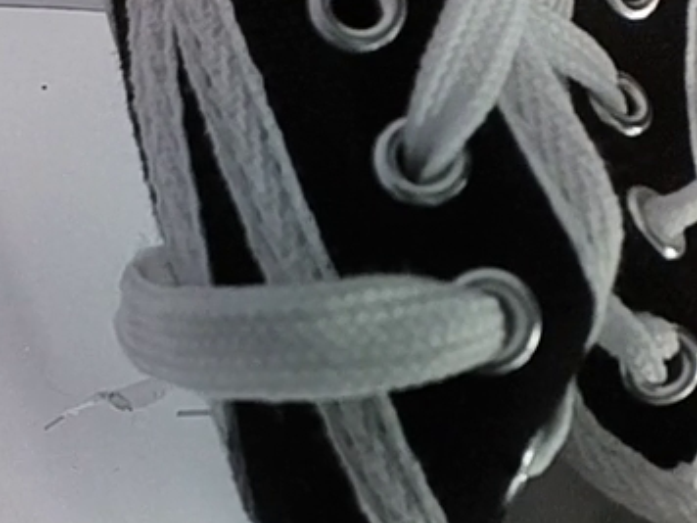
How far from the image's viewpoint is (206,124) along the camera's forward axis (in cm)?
6.3

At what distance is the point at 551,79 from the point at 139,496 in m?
0.527

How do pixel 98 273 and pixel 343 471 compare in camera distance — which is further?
pixel 98 273

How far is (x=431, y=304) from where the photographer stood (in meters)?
0.061

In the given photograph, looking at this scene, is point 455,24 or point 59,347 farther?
point 59,347

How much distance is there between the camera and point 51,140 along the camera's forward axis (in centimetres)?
53.6

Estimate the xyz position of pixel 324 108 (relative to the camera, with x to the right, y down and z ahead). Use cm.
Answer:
(-0.2, -1.5, 6.3)

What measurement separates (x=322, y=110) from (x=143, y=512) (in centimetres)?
52.1

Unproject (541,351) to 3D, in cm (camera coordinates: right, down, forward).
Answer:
(1.9, 0.9, 6.4)

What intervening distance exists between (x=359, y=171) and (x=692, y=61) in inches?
1.80

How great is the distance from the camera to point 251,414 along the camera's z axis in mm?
65

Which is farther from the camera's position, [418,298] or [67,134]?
[67,134]

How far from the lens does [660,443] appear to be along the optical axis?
0.073m

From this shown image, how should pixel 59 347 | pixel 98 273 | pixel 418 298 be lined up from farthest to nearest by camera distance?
1. pixel 98 273
2. pixel 59 347
3. pixel 418 298

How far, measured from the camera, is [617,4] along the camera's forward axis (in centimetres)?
7.0

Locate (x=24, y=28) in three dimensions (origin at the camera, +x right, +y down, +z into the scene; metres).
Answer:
(-0.293, -0.212, 0.533)

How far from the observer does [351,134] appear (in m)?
0.063

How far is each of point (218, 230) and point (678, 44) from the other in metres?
0.059

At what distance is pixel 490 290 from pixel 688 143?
34 mm

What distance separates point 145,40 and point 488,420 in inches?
2.05

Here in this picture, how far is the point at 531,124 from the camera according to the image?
2.52 inches

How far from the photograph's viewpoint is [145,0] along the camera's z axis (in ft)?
0.210

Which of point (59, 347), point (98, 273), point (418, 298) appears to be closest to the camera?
point (418, 298)
